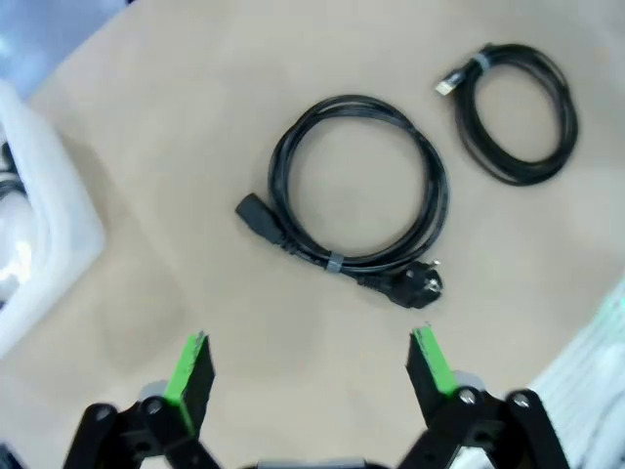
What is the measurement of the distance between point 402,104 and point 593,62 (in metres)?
0.301

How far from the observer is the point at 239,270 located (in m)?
0.301

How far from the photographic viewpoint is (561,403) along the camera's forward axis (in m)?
0.314

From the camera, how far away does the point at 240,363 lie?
0.989 ft

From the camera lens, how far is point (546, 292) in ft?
1.005

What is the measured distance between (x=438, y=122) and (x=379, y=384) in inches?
9.81

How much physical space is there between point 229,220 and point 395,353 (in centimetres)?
19.0

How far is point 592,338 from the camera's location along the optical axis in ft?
1.016

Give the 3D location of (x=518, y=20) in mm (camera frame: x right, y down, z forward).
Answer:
(242, -259, 306)

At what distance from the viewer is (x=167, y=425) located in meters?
0.081

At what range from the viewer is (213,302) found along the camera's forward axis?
0.301 metres

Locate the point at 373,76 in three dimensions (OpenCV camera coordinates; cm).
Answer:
(5.7, -15.3, 30.3)

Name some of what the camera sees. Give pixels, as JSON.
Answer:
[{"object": "power cable", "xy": [337, 261]}]

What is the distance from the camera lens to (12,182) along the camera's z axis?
266mm

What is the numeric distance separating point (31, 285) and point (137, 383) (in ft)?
0.515

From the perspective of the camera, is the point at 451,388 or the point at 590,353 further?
the point at 590,353

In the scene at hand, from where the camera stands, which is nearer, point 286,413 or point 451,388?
point 451,388
